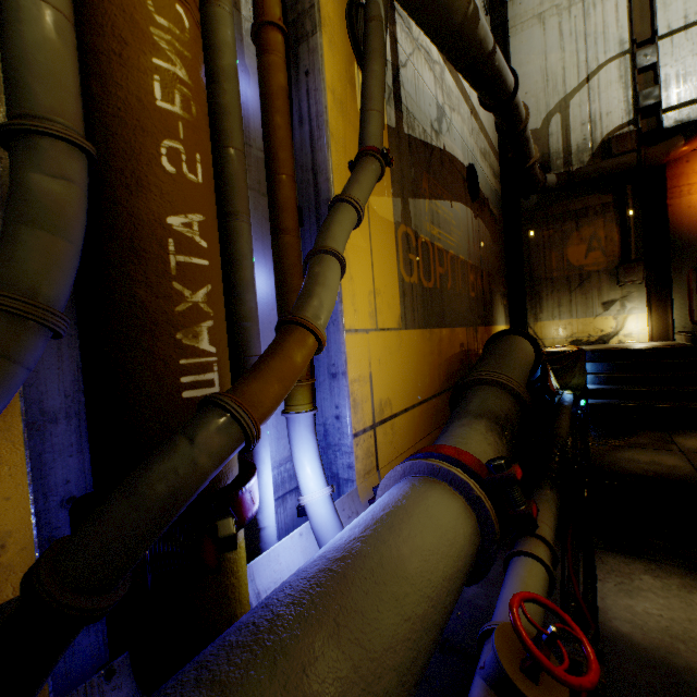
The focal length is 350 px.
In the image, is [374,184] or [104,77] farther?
[374,184]

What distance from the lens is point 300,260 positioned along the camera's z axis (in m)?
3.03

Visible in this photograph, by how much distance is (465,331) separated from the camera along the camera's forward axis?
276 inches

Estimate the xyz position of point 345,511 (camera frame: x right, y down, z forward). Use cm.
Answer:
(-3, 153, 328)

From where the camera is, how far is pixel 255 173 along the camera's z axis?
320 centimetres

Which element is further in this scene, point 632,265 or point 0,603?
point 632,265

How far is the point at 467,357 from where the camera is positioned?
704 cm

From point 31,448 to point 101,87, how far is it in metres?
1.84

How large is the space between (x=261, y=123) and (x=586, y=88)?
38.0ft

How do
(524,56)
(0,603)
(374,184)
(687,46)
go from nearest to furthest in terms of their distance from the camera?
(0,603) < (374,184) < (687,46) < (524,56)

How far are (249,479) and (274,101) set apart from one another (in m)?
2.96

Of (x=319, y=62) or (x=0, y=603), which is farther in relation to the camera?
(x=319, y=62)

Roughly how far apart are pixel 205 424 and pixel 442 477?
6.11 ft

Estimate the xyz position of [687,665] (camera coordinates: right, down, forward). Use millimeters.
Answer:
(1819, 1702, 1868)

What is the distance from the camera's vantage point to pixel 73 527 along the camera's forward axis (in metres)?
1.71

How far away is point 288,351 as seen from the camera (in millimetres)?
1911

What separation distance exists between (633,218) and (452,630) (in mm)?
11524

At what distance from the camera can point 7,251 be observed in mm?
1293

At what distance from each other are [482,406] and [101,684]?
3.60m

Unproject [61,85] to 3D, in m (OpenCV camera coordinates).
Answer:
(-1.17, -1.07, 1.42)

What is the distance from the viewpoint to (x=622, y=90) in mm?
9484

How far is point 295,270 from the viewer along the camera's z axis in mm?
2977

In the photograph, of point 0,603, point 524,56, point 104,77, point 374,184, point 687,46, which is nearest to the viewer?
point 0,603
